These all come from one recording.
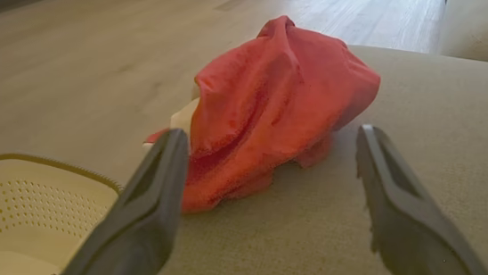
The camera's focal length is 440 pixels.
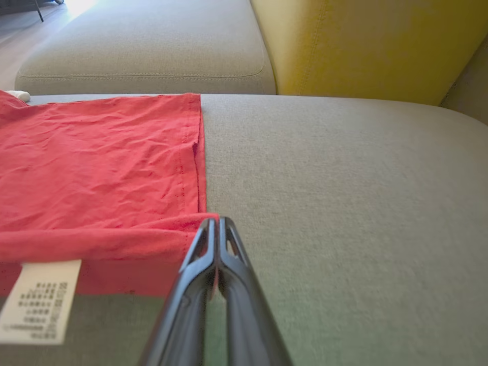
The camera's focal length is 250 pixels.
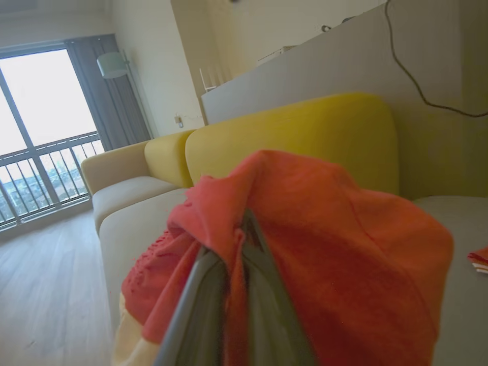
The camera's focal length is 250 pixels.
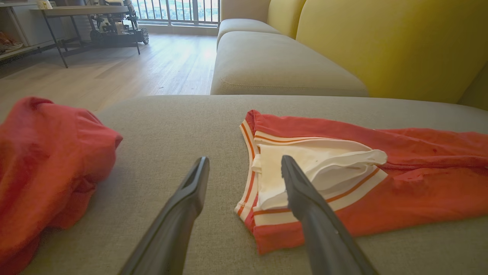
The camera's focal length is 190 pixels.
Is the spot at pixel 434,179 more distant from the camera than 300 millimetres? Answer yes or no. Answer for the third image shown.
yes
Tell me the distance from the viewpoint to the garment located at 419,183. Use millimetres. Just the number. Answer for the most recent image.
214
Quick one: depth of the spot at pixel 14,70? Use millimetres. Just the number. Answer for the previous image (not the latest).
2560
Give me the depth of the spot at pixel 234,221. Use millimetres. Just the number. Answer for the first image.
319
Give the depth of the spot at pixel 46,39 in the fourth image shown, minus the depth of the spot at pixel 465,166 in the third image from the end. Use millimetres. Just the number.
1395
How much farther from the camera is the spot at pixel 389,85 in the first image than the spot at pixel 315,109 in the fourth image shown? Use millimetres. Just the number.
96
